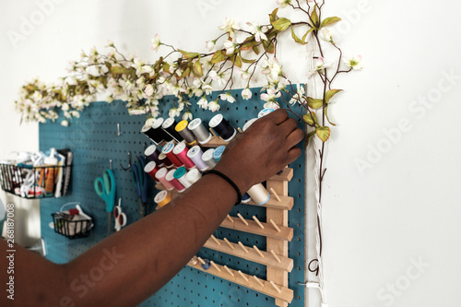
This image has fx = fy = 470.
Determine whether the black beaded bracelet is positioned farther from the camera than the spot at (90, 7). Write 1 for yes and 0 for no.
0
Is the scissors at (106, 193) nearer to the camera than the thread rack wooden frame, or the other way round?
The thread rack wooden frame
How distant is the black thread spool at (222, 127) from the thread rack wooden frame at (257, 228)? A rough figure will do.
196mm
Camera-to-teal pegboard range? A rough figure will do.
1201mm
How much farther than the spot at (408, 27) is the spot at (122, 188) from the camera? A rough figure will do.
463mm
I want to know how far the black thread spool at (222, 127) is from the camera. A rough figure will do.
863mm
